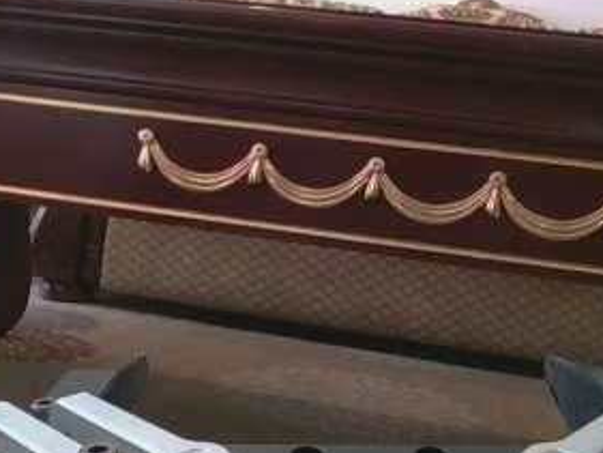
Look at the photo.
**Question:** Which is farther from the spot the photo was taken from, the table apron near (361, 119) or the surface at (24, 235)?
**Answer:** the surface at (24, 235)

**Question:** Q: distance between the table apron near (361, 119) and the surface at (41, 224), in centimetres?
**Answer:** 141 cm

**Question:** How far do you reckon the surface at (550, 288) is from the surface at (204, 33), in centimetres?
**Answer:** 130 cm

**Question:** Check: the surface at (355, 265) nearer than 100 cm to camera? Reply YES or NO.
**Answer:** NO

**Question:** how far is the surface at (355, 265) from the surface at (48, 37) in real life
Use centimetres.
**Answer:** 121 cm

**Question:** I'd like to know which is nearer the camera: the surface at (550, 288) or the surface at (48, 37).
**Answer:** the surface at (48, 37)

**Question:** Camera distance of the surface at (204, 33), in centimetres?
**Answer:** 77 cm

**Question:** Out of the surface at (41, 224) and the surface at (524, 211), which is closer in?
**Answer:** the surface at (524, 211)

